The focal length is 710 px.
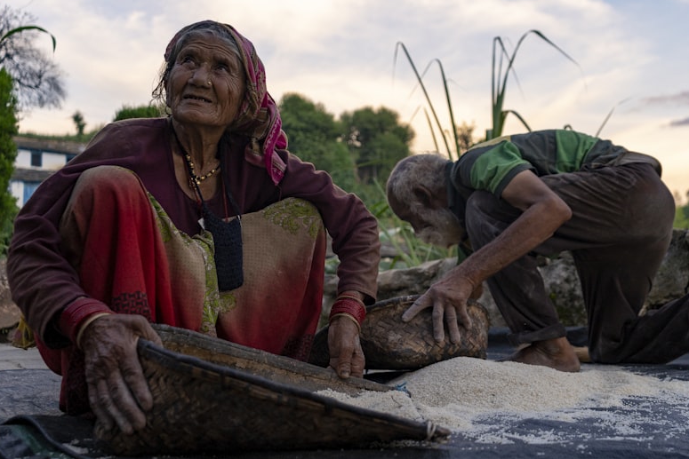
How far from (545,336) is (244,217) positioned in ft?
4.19

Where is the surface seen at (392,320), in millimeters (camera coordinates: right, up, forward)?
(164, -311, 2424)

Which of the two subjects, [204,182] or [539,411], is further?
[204,182]

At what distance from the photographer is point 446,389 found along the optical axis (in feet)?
6.62

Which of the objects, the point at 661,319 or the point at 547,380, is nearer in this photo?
the point at 547,380

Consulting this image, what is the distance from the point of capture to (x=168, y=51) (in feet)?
7.27

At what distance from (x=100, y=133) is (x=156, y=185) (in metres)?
0.23

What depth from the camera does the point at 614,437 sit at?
152cm

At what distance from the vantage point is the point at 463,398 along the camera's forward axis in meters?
1.94

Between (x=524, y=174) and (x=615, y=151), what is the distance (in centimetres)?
61

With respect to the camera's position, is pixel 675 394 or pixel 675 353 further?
pixel 675 353

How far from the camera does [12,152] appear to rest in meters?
6.11

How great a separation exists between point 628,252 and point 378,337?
1296 millimetres

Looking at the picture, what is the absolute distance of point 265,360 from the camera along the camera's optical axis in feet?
6.07

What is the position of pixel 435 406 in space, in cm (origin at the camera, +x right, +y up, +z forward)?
(25, -48, 192)

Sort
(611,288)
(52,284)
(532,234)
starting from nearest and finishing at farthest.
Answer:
(52,284) → (532,234) → (611,288)

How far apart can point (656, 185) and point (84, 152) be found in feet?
7.17

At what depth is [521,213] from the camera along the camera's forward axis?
275 cm

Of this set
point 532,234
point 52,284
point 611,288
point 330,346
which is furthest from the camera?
point 611,288

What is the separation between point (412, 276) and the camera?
453cm

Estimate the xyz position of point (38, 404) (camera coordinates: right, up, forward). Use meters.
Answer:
(-0.93, -0.53, 2.20)

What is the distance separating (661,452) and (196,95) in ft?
4.95

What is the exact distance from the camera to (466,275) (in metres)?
2.54
